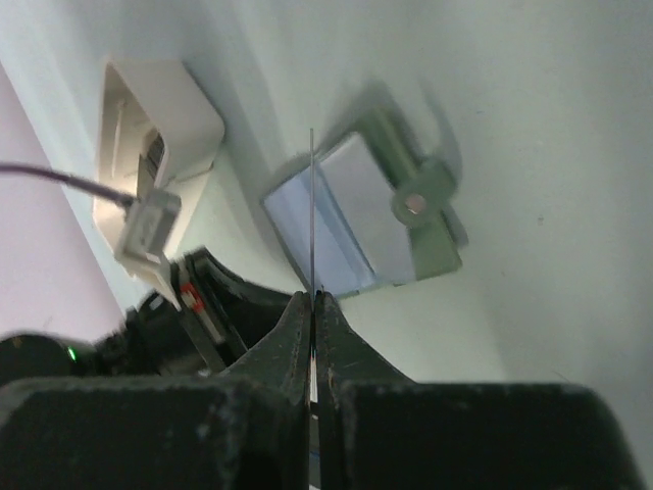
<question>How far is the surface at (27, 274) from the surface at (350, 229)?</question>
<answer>About 77.1 cm, straight-line.</answer>
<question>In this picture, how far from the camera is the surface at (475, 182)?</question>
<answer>About 23.3 cm.</answer>
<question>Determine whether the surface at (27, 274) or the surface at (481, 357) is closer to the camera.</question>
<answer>Closer: the surface at (481, 357)</answer>
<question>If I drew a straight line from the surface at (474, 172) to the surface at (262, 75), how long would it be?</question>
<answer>It comes to 16.8 cm.</answer>
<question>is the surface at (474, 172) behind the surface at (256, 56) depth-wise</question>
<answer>no</answer>
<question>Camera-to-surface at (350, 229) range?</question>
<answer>That's 31.2 cm.</answer>
